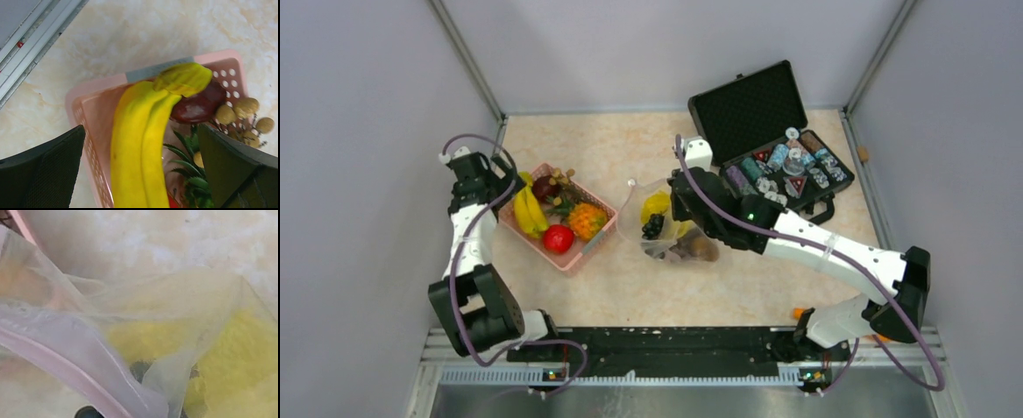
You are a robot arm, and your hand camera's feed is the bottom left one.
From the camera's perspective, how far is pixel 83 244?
18.04 inches

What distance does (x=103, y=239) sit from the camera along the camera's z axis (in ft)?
1.491

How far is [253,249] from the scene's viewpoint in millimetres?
415

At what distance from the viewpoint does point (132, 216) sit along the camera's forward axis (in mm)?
453

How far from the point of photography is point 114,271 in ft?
1.450

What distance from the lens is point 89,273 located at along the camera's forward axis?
0.448 meters
